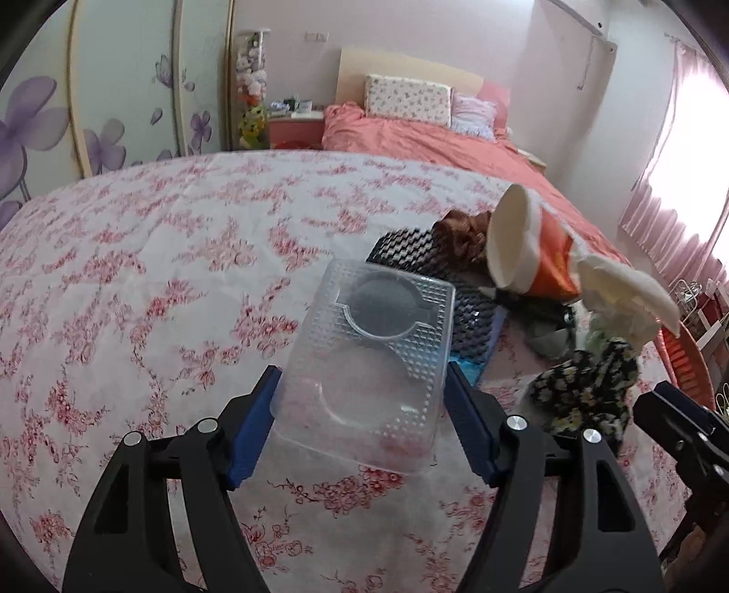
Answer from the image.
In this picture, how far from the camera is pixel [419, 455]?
~84 millimeters
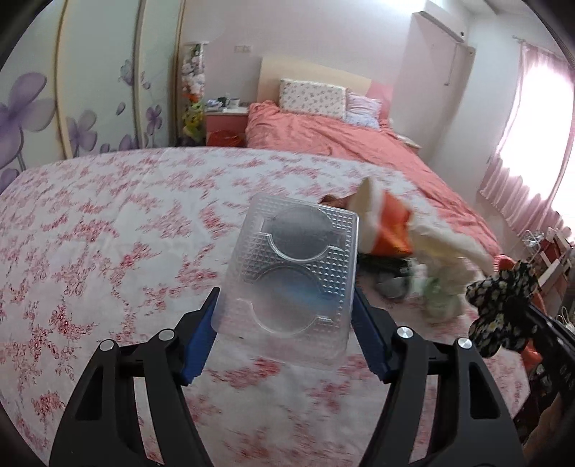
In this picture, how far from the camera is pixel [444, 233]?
~181 millimeters
